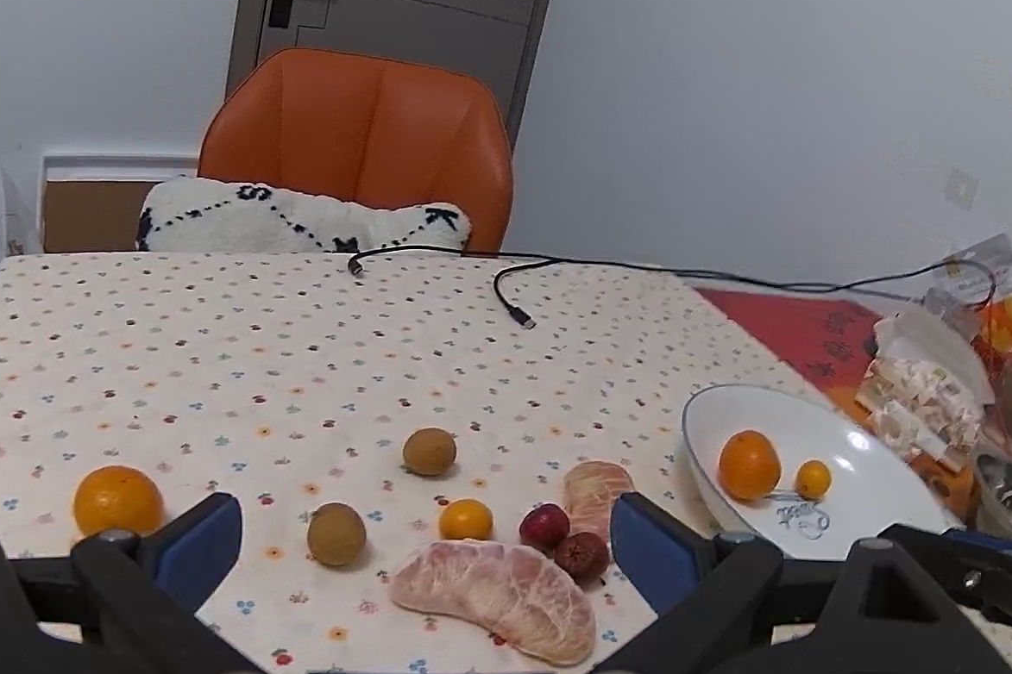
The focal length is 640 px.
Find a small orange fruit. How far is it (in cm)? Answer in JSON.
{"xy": [467, 520], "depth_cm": 28.8}
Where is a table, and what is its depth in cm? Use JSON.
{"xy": [109, 326], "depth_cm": 39.8}
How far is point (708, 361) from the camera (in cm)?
54.3
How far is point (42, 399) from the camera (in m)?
0.32
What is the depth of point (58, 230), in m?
1.44
